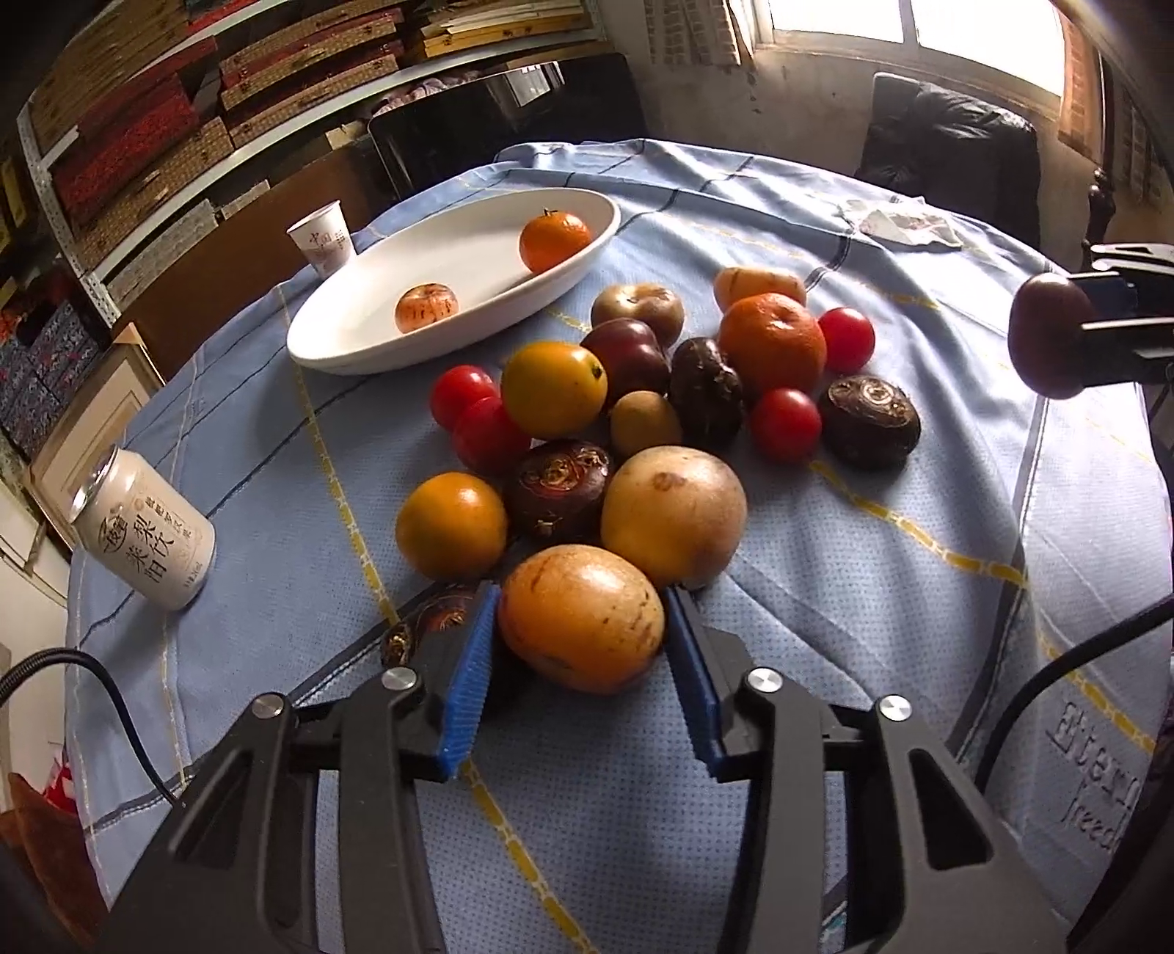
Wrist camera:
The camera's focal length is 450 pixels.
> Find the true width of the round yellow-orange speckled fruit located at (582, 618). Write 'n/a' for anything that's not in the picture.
about 4.1 cm
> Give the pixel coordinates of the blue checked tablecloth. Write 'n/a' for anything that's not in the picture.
(844, 624)
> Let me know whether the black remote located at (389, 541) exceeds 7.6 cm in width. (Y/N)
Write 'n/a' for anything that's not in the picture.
n/a
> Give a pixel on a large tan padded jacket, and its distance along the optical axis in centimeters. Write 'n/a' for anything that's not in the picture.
n/a
